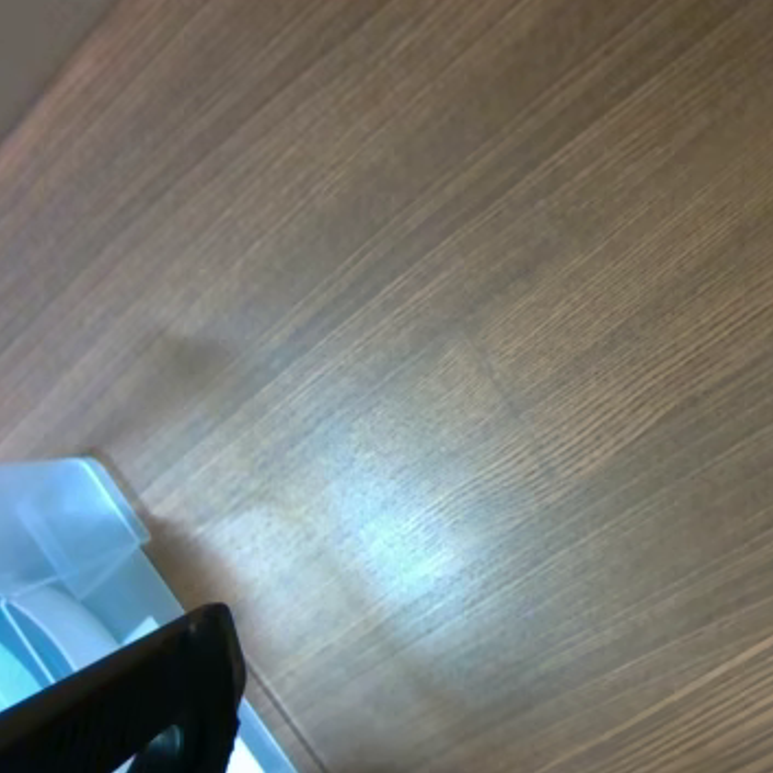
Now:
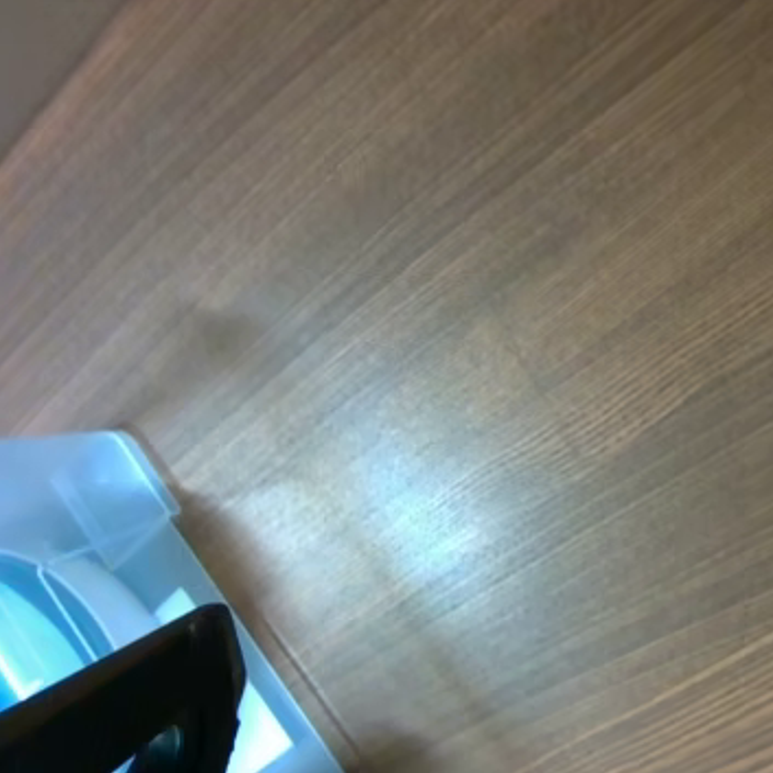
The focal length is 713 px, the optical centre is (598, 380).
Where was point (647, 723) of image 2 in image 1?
[624, 744]
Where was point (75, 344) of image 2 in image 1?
[42, 370]
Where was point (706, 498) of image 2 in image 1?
[679, 517]
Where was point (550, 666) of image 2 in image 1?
[527, 689]
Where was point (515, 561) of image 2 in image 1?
[490, 584]
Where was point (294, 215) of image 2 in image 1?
[266, 240]
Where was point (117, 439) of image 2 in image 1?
[85, 466]
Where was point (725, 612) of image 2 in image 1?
[700, 630]
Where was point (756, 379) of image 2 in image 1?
[726, 399]
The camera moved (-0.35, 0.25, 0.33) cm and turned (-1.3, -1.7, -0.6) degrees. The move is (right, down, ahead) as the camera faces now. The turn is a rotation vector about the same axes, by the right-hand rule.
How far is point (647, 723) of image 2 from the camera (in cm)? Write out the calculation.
Same point in image 1: (624, 744)
Lens distortion: small
Without the rotation = (624, 744) rotated by (1.3, 1.7, 0.6) degrees = (641, 725)
Shift in x = 641 − 647 = -6 px, too small to triangulate
Estimated depth ≈ 37.9 cm
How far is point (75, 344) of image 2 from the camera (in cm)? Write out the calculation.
Same point in image 1: (42, 370)
Lens distortion: small
Without the rotation = (42, 370) rotated by (1.3, 1.7, 0.6) degrees = (75, 349)
Shift in y = 349 − 344 = 5 px, too small to triangulate
Estimated depth ≈ 46.2 cm
